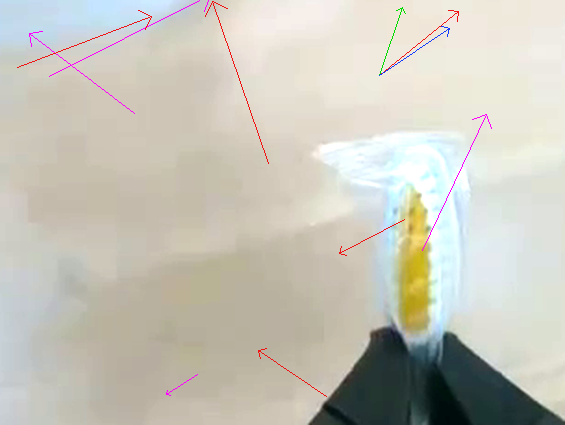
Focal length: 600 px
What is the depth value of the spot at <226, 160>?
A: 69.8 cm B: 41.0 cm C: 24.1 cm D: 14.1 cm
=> D
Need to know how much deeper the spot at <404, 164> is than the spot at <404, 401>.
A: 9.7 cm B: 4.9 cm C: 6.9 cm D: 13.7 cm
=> C
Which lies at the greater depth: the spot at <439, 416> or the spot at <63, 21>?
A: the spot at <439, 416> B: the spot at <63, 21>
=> B
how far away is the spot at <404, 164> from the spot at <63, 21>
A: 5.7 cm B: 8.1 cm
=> B
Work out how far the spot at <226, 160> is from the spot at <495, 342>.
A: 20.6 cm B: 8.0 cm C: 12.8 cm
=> B
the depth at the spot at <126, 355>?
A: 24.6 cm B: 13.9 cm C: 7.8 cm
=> B
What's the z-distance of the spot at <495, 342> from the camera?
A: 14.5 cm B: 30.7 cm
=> A
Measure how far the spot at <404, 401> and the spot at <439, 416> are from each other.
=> 0.8 cm
